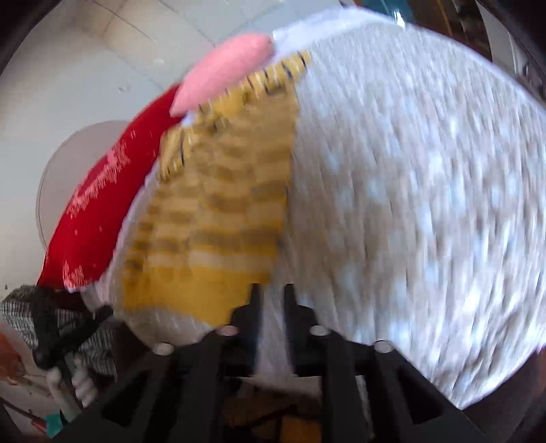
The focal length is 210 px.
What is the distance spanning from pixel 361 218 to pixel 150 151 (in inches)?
33.80

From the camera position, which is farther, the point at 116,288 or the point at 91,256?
the point at 91,256

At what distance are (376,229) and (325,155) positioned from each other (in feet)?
0.259

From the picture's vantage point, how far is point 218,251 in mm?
183

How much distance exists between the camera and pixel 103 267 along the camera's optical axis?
58.7 centimetres

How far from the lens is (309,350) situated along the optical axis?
69mm

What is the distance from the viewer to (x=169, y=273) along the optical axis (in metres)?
0.222

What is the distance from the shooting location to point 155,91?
1.752 meters

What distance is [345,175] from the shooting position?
134 millimetres

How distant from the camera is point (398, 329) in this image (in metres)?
0.081

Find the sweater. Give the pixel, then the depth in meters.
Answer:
(222,204), 0.207 meters

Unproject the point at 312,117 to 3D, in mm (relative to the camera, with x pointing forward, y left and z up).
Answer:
(193, -44, 123)

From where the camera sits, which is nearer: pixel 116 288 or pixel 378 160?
pixel 378 160

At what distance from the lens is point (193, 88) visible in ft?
1.705

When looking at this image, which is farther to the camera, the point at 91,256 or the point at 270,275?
the point at 91,256

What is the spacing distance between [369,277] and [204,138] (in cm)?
35.1

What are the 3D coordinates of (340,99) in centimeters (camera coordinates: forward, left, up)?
(17.5, -7.3, 14.0)

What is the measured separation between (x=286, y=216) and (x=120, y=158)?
0.772 m
